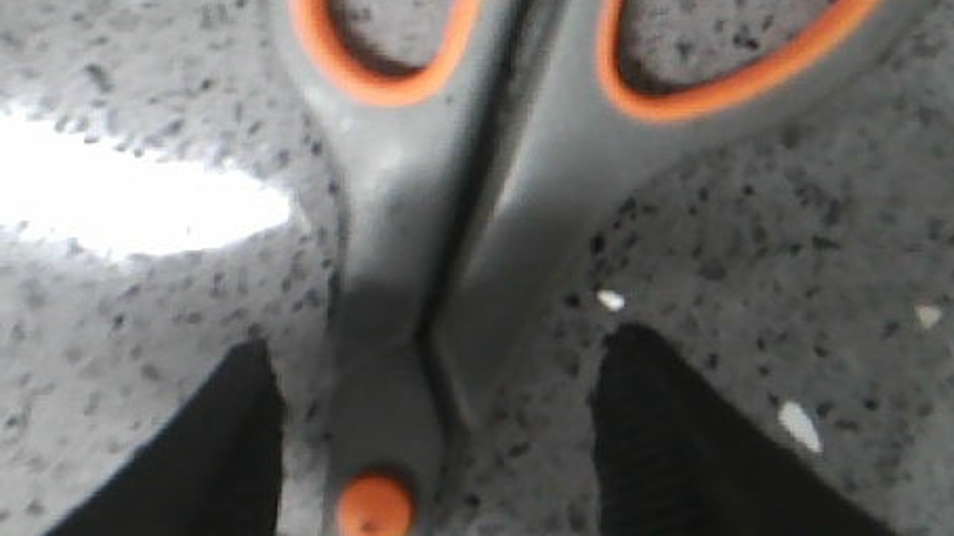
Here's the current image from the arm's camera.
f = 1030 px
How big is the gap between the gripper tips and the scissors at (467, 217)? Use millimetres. 26 mm
